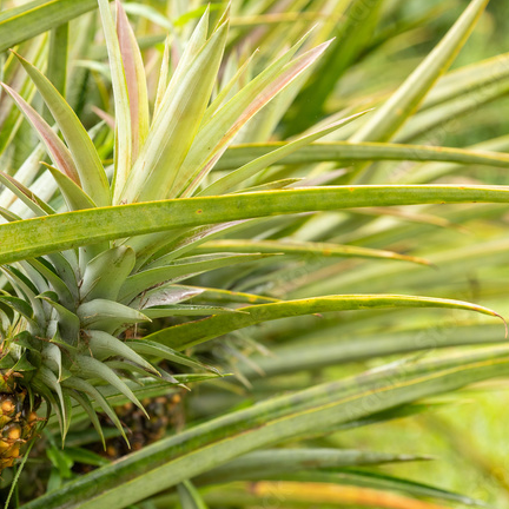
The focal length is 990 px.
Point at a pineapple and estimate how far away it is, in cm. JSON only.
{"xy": [48, 311], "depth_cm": 49.1}
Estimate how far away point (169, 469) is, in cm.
56.2
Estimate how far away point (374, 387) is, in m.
0.62
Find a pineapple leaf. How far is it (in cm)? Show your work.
Pixel: (73, 137)
Edge pixels: (18, 54), (108, 204)
Size in pixels = √((108 − 18)² + (204 − 54)²) = 175 px
Physical size ≈ 8.1 cm
Depth = focal length × physical size / size in pixels = 990 × 8.1 / 175 = 45.8 cm
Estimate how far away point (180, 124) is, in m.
0.45
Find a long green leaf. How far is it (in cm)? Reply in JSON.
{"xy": [408, 154], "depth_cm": 59.7}
